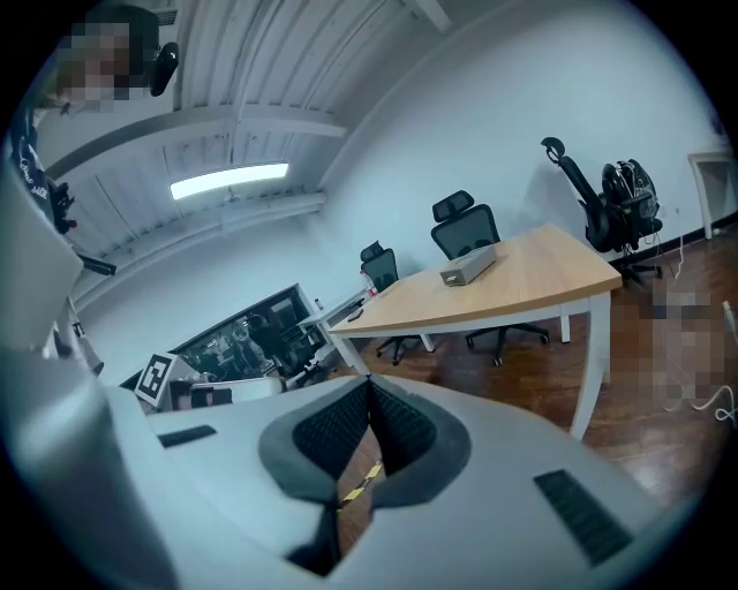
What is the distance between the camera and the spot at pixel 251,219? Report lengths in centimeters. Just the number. 213.5
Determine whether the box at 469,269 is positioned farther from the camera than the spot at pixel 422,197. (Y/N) N
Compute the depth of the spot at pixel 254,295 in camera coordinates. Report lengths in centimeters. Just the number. 257.0
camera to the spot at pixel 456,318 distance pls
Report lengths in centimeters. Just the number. 45.2
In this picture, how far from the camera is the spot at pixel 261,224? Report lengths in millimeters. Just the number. 2750
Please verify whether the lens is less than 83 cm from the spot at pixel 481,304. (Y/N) Y
